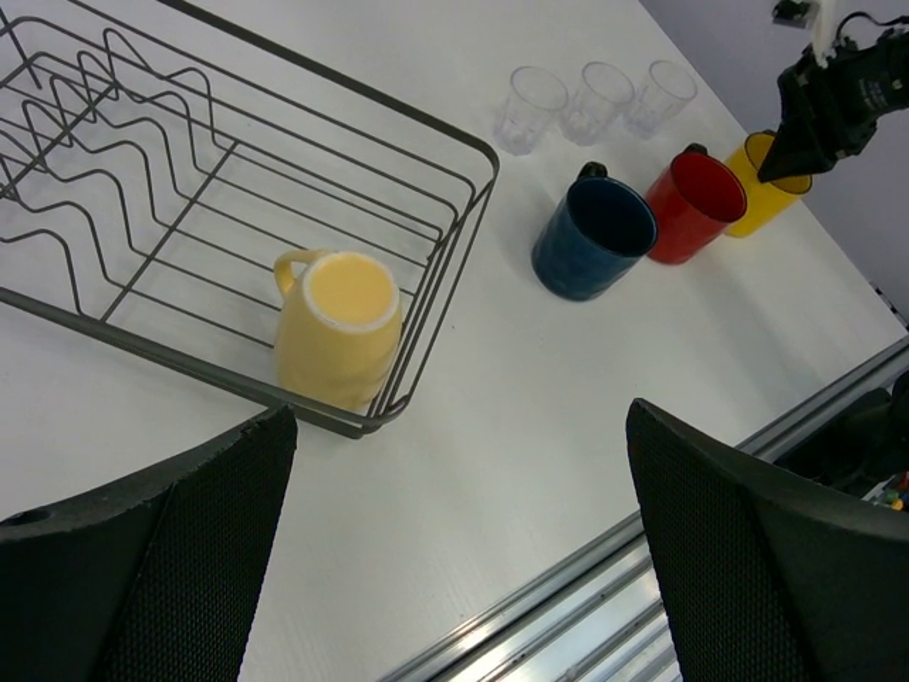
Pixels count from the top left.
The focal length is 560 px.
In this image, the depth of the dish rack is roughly 45.5 centimetres.
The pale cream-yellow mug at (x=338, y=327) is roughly 7.5 centimetres across.
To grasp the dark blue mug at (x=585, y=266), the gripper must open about 7.9 centimetres.
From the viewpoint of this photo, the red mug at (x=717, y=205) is 57.9 centimetres away.
